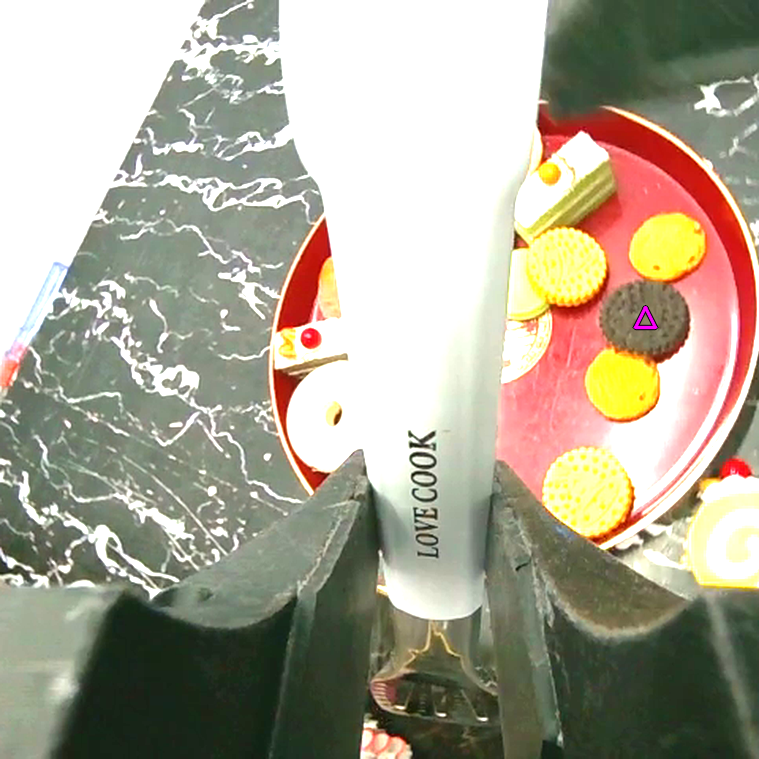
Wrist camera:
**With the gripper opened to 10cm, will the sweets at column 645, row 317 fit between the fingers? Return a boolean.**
true

